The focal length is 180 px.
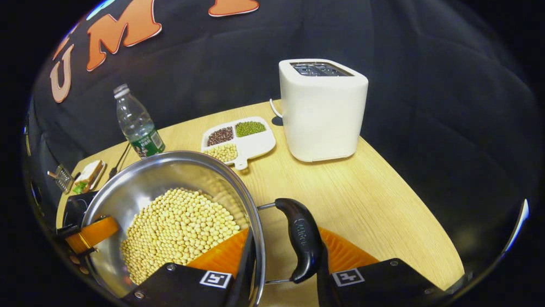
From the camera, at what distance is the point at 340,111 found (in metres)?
0.241

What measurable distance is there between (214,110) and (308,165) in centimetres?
47.4

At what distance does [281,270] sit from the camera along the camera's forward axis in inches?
6.80

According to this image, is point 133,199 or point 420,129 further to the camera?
point 420,129

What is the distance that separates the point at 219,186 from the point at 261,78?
0.537 metres

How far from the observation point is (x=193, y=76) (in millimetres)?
513

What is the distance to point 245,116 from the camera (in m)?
0.514

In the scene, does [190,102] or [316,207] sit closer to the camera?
[316,207]

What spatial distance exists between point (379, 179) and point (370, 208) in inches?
2.72

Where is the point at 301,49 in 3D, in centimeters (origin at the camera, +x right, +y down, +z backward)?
(10.6, -44.6, -55.0)

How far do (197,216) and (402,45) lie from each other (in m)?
0.813

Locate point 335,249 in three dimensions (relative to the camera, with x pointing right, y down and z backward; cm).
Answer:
(4.0, 7.1, -9.1)

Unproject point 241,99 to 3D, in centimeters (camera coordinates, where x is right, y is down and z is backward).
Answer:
(-12.0, -23.4, -63.0)

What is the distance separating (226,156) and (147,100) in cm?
46.3

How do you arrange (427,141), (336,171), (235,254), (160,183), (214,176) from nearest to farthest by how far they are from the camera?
(235,254), (214,176), (160,183), (336,171), (427,141)

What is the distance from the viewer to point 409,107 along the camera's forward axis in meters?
0.489

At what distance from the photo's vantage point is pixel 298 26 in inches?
18.67

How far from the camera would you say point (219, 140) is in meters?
0.405

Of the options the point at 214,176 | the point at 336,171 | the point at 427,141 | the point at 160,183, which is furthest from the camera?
the point at 427,141

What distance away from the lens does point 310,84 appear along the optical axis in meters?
0.216

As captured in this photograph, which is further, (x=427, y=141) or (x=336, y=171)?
(x=427, y=141)

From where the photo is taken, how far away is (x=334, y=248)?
9.3 centimetres

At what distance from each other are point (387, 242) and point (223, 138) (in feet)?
1.334
